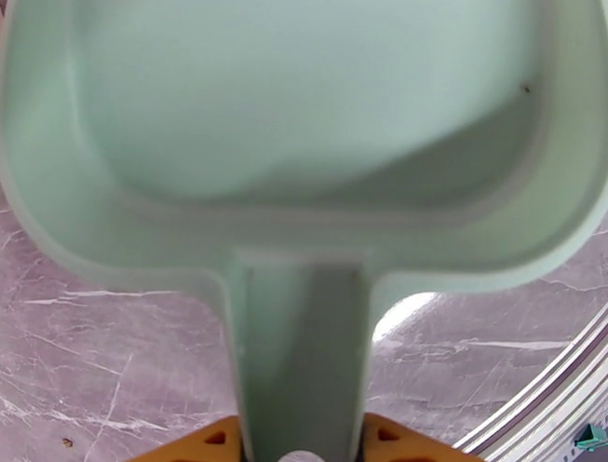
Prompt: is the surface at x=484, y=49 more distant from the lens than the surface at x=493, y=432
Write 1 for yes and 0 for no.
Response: 0

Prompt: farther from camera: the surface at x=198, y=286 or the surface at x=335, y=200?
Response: the surface at x=335, y=200

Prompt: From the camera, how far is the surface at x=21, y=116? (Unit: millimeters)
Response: 69 mm

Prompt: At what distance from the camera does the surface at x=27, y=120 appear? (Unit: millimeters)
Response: 71 mm

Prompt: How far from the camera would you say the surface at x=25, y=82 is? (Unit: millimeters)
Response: 68 mm

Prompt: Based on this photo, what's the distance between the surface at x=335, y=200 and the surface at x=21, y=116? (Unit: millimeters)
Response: 80 mm

